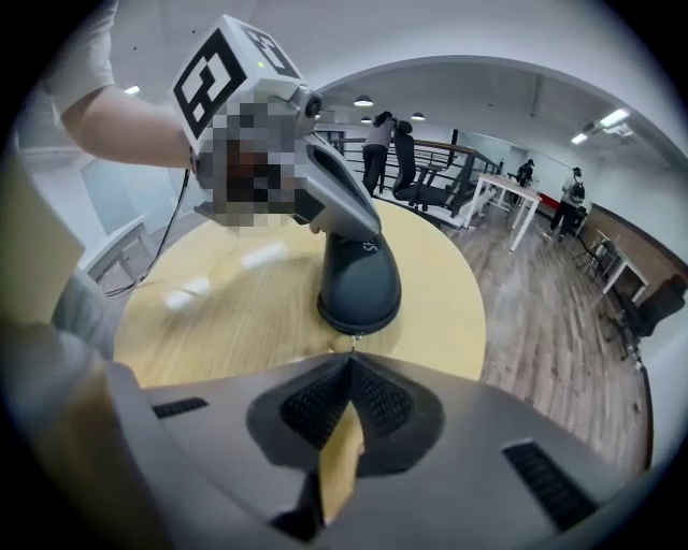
Operator: As seen in the photo, which lies farther from the camera: point column 466, row 371 or point column 443, row 148?
Robot: Point column 443, row 148.
Operator: From the camera's point of view, is point column 266, row 230 or point column 281, row 197 farther away?
Robot: Point column 266, row 230.
Operator: What distance is point column 377, row 149 from the camera at? In inches, please. Roughly is fine.
Robot: 73 inches.
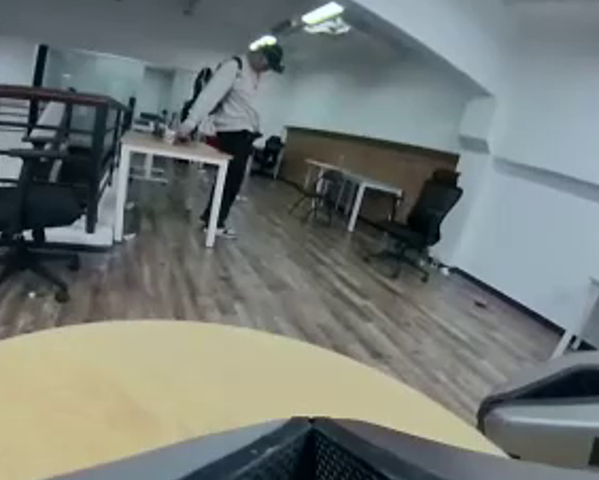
Operator: As seen in the photo, which lies farther from the camera: point column 351, row 260 or the office chair at column 22, row 209?
Robot: Point column 351, row 260.
Operator: From the camera's point of view, is point column 536, row 107 or point column 258, row 374 farther away?
Robot: Point column 536, row 107.
Operator: What distance is point column 551, row 326 from the camera at? In inches, please. Roughly is fine.
Robot: 105 inches.
